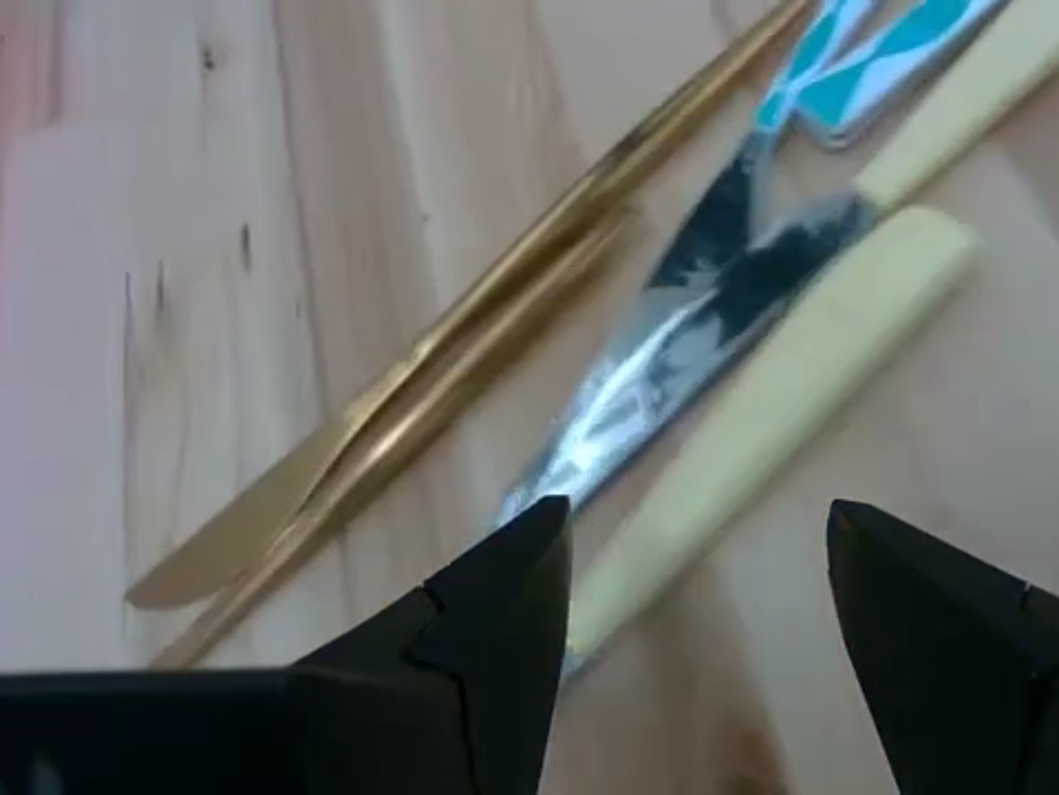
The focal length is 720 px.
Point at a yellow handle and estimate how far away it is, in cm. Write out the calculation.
Location: (870, 301)
Endpoints: (722, 398), (786, 458)
Size in the image = √((786 - 722)² + (458 - 398)²) = 88 px
Physical size ≈ 1.6 cm
Depth = focal length · physical size / size in the image = 720 · 1.6 / 88 = 13.1 cm
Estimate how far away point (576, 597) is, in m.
0.136
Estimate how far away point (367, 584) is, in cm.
14.6
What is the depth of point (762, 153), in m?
0.159
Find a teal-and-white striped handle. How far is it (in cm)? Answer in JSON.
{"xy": [843, 98], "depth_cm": 15.7}
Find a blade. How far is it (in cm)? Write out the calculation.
Location: (678, 345)
Endpoints: (503, 502), (826, 198)
Size in the image = √((826 - 503)² + (502 - 198)²) = 444 px
Physical size ≈ 9.2 cm
Depth = focal length · physical size / size in the image = 720 · 9.2 / 444 = 14.9 cm
